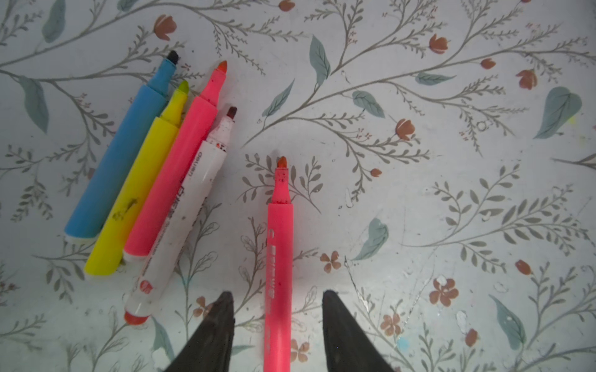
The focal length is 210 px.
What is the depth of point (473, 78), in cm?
12.7
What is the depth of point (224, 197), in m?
0.132
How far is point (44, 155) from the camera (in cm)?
13.8
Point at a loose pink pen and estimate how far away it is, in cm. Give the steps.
Position in the image: (280, 231)
Opposite edges: (266, 263), (293, 264)
Size in pixels = sqrt((293 - 266)**2 + (264 - 263)**2) = 27 px
Physical size ~ 1.5 cm
Depth = focal length * physical size / size in pixels = 210 * 1.5 / 27 = 11.7 cm
